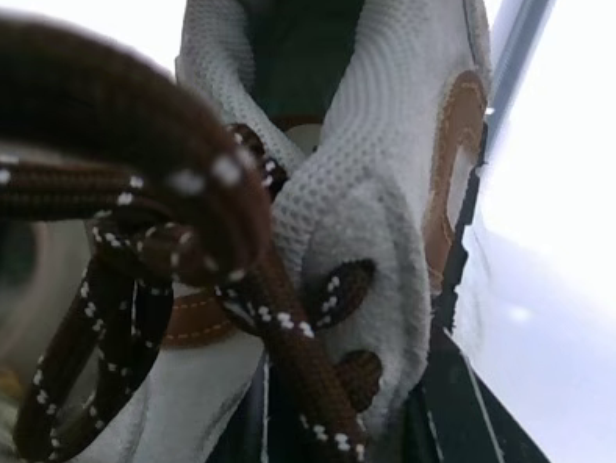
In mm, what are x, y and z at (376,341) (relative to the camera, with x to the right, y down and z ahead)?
(8, 13, 69)

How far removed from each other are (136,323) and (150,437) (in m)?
0.025

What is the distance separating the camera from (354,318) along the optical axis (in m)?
0.069

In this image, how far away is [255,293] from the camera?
0.062 metres

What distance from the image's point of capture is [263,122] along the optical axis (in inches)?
3.41

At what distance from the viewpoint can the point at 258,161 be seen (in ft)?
0.254

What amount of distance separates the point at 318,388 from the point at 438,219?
3.7 cm

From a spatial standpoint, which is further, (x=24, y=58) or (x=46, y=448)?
(x=46, y=448)

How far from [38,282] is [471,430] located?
0.582ft

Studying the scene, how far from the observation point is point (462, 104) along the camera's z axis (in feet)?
0.325

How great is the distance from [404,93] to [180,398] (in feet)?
0.197

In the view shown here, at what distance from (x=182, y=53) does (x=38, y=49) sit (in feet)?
0.176

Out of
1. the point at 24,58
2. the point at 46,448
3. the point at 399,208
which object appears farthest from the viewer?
the point at 46,448

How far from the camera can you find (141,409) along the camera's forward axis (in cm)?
10.0

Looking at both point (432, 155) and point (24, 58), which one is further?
point (432, 155)

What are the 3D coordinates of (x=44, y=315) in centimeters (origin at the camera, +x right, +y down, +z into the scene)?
(-8.9, 2.8, 20.3)

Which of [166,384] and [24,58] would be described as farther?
[166,384]

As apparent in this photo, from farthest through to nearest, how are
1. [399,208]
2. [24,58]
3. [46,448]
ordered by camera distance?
[46,448] > [399,208] > [24,58]

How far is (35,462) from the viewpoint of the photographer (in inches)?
3.83

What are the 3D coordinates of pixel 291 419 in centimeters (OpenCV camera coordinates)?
(-0.2, 2.0, 6.3)

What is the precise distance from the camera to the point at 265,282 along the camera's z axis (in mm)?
62

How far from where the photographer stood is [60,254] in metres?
0.209

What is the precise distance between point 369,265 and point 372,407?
0.054ft
